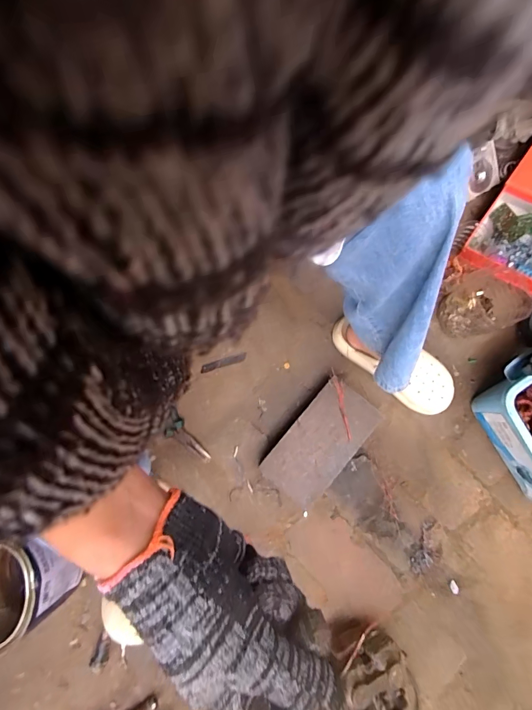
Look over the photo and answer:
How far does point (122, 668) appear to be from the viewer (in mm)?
677

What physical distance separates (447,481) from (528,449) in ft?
0.555

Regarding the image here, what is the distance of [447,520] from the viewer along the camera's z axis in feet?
2.360

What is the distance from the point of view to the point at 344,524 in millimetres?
718

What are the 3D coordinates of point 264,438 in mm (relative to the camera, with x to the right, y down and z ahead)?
(-3, 162, 732)

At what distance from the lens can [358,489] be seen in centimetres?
72.5

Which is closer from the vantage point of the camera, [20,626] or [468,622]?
[20,626]

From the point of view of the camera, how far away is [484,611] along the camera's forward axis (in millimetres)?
691

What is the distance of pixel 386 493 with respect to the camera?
2.380 feet

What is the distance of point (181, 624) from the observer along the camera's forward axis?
6.72 inches

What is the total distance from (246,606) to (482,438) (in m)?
0.709

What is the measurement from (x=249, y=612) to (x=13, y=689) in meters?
0.815

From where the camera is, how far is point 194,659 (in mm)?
171

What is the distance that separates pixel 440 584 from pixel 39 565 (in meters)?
0.691

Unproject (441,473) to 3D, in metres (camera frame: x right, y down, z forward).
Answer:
(0.341, 0.230, 0.734)

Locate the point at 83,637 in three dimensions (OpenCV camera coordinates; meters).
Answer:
(-0.333, 0.515, 0.687)

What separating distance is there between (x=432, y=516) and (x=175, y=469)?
49.3 cm

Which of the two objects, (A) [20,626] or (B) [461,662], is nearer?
(A) [20,626]

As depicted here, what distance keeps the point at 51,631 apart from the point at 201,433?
0.445 metres

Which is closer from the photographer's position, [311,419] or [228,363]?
[311,419]

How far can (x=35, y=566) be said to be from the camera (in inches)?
22.86
